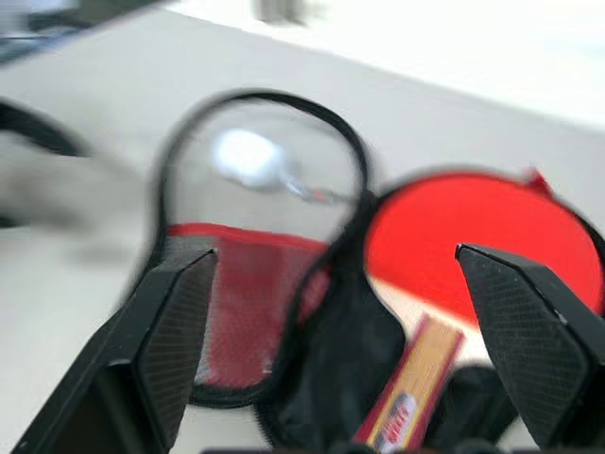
From where the picture was taken, the spot at pixel column 544, row 299 is about 7 centimetres away.
As the crow flies, the spot at pixel column 551, row 400 to the spot at pixel column 270, row 402 is 17 centimetres.
The spot at pixel column 296, row 439 is at a depth of 20 centimetres.
The front-to-back separation from the spot at pixel column 551, row 400 back to the spot at pixel column 270, row 402 is 14 centimetres.
The spot at pixel column 540, row 364 appears at a camera distance of 7 centimetres.
Between the spot at pixel column 544, row 299 and the spot at pixel column 296, row 439, the distance is 17 centimetres.
In camera coordinates, the spot at pixel column 515, row 303 has a depth of 8 centimetres.
A string stretched from the spot at pixel column 146, row 397 to the spot at pixel column 540, row 364 would measure 7 centimetres.
